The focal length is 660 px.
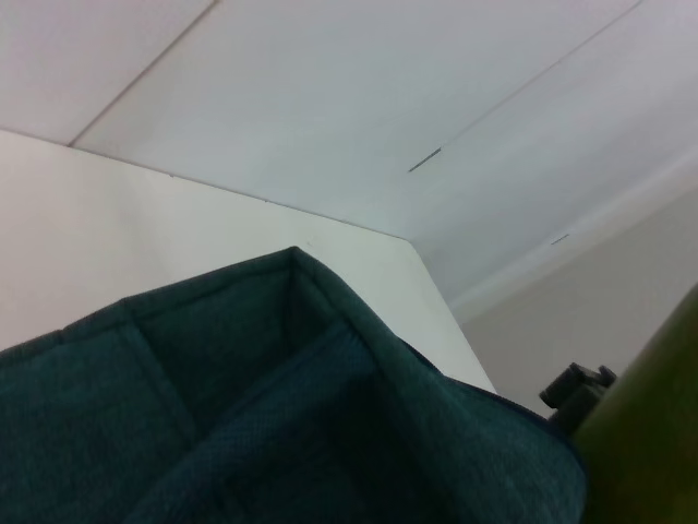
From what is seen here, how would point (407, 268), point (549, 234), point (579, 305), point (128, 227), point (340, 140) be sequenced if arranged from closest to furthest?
point (128, 227)
point (340, 140)
point (407, 268)
point (549, 234)
point (579, 305)

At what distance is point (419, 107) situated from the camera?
0.619 meters

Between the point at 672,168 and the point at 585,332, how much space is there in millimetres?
461

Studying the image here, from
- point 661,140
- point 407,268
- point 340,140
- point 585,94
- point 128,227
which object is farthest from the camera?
point 661,140

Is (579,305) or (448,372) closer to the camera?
(448,372)

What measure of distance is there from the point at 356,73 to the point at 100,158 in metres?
0.203

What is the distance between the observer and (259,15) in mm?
424

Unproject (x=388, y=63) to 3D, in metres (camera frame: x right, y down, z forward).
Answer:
(0.037, -0.161, 0.533)

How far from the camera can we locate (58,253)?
15.55 inches

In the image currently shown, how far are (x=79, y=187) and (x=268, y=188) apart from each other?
0.708 ft

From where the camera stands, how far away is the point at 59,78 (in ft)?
1.306

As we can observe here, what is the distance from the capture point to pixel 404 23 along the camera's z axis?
19.52 inches

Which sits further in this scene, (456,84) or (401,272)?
(401,272)

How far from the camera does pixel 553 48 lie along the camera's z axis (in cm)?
63.3

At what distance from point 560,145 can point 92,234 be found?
2.123 ft

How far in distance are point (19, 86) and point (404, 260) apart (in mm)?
584

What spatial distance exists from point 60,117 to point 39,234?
3.32 inches

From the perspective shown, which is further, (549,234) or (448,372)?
(549,234)

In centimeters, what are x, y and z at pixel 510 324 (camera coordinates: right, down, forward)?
(40.7, 14.5, 161.2)

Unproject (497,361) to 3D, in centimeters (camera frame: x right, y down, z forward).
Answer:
(37.6, 23.5, 161.6)

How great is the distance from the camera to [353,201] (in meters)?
0.748

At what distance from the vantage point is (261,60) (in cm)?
46.3

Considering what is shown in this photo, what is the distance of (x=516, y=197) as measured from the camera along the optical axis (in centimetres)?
99.3
